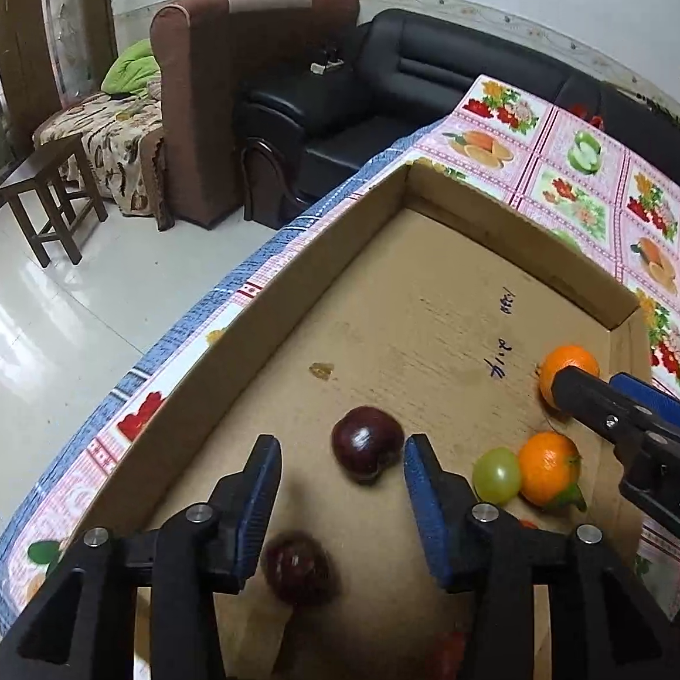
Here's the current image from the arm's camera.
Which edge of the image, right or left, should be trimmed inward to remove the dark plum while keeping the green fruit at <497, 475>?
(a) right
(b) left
(b) left
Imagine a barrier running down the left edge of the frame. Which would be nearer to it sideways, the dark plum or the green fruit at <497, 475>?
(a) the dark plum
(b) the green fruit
(a) the dark plum
